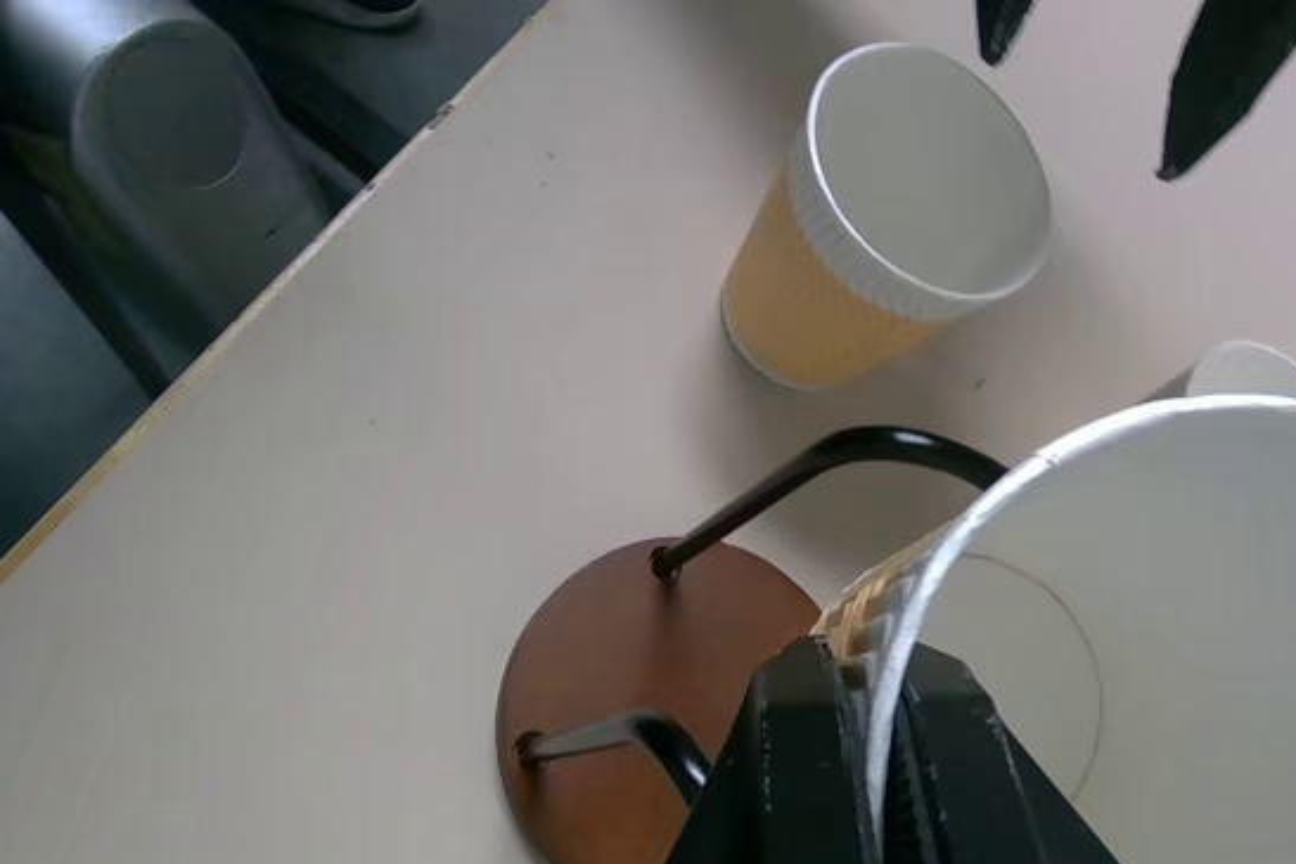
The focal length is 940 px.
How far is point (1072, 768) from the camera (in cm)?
15.7
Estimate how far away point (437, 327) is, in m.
0.270
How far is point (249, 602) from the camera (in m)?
0.234
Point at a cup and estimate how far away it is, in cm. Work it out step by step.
Location: (903, 214)
Opposite edges: (830, 384), (975, 76)
Apparent span = sqrt((975 - 830)^2 + (384 - 76)^2) = 340 px
Real span: about 9.7 cm
Depth = focal length * real span / apparent span = 940 * 9.7 / 340 = 26.8 cm
